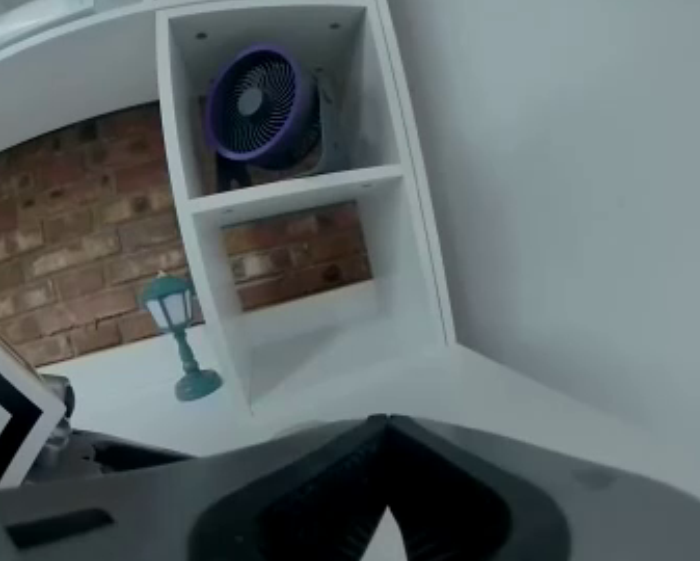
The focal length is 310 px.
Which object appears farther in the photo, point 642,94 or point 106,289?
point 106,289

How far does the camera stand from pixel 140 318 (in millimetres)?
599

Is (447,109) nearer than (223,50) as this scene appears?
No

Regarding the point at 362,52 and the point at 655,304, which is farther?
the point at 362,52

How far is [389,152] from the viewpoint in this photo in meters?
0.40

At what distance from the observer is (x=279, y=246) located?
2.183 ft

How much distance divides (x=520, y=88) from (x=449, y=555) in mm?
470

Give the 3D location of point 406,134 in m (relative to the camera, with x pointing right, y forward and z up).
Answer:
(0.069, 0.371, 0.187)

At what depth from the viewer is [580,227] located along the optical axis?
12.41 inches

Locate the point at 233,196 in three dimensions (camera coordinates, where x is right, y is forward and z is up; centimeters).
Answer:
(-12.8, 33.1, 9.1)

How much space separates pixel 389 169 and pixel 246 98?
19.9 cm

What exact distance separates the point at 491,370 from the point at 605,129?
1.003 ft

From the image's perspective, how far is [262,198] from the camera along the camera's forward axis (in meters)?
0.34

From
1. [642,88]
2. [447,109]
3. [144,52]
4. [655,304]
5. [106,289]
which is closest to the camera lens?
[642,88]

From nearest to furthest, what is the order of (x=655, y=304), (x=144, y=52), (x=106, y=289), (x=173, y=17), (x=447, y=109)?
(x=655, y=304) < (x=173, y=17) < (x=144, y=52) < (x=447, y=109) < (x=106, y=289)

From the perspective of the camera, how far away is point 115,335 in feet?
1.93

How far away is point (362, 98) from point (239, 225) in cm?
36.0

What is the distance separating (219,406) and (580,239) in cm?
52.6

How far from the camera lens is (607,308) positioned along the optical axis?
0.30 m

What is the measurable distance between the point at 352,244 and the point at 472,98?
1.292ft

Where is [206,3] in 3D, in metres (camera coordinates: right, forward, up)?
(-0.182, 0.289, 0.329)

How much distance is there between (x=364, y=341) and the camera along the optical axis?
50.3 cm

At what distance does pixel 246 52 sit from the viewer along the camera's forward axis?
0.34 meters
